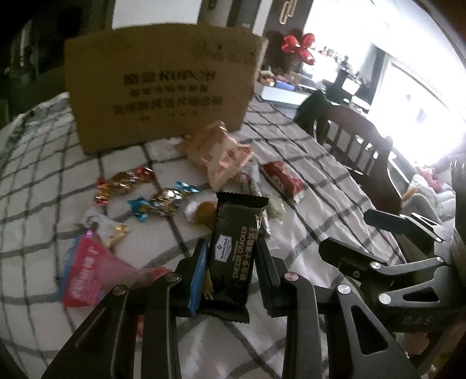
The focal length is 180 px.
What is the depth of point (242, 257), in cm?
11.0
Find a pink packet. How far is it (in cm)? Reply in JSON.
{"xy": [87, 274], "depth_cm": 7.9}
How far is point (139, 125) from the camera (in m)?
0.181
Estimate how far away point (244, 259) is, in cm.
11.0
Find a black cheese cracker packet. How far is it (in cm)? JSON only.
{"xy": [234, 256], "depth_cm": 11.0}
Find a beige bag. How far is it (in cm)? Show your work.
Pixel: (218, 154)
Edge pixels: (197, 168), (232, 137)
Size in pixels = √((232 − 197)² + (168 − 137)²) = 47 px
Real size ≈ 4.9 cm
Distance = focal length × real size ÷ size in pixels = 180 × 4.9 ÷ 47 = 18.8 cm
